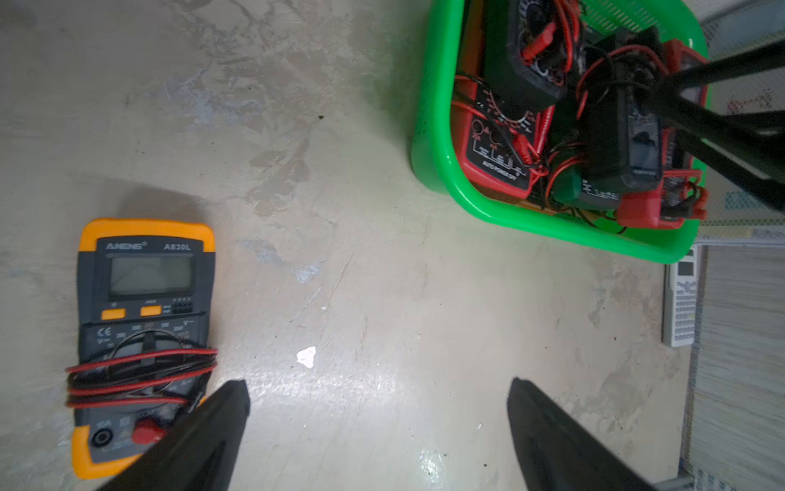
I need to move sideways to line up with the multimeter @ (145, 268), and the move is 145 millimeters left.
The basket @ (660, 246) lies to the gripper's right.
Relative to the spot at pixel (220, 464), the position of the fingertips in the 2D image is higher.
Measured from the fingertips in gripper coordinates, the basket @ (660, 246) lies 316 millimeters right, 59 millimeters down and 207 millimeters forward.
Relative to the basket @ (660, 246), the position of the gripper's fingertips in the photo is lower.
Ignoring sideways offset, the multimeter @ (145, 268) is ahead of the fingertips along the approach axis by 82 millimeters.
